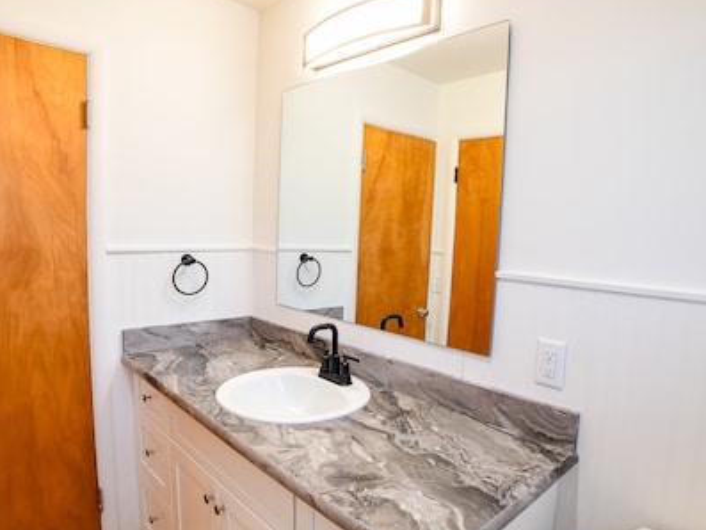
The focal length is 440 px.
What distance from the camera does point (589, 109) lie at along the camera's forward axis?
41.5 inches

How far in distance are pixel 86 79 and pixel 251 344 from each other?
1243mm

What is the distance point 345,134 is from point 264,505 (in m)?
1.30

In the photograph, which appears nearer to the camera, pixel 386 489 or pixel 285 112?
pixel 386 489

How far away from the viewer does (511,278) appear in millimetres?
1207

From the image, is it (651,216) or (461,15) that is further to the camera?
(461,15)

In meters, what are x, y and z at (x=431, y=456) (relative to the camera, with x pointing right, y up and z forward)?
(0.20, -0.47, 1.07)

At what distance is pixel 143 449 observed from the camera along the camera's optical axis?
71.4 inches

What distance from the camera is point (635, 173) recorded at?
99 cm

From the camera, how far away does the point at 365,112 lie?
5.41 feet

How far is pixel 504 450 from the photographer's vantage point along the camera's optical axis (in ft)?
3.61

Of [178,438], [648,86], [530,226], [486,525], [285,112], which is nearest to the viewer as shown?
[486,525]

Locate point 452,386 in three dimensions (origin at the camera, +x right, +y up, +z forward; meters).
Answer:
(0.31, -0.38, 1.33)

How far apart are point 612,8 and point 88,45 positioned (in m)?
1.69

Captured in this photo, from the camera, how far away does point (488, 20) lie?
123 centimetres

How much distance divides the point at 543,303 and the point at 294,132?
1.26m

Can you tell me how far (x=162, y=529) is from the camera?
171 cm

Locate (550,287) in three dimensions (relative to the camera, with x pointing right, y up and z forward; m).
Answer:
(0.52, -0.06, 1.14)

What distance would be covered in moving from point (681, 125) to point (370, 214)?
982 millimetres

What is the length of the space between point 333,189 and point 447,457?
1.12 meters

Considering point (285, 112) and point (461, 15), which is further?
point (285, 112)

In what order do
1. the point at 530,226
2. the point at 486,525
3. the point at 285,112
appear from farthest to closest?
the point at 285,112 > the point at 530,226 > the point at 486,525

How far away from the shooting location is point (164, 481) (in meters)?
1.65
